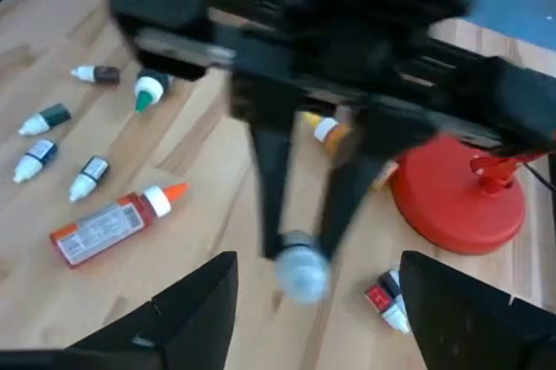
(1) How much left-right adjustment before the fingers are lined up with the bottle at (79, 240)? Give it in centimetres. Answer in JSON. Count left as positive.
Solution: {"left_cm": 18.0}
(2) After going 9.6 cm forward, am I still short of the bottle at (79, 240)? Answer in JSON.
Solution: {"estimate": true}
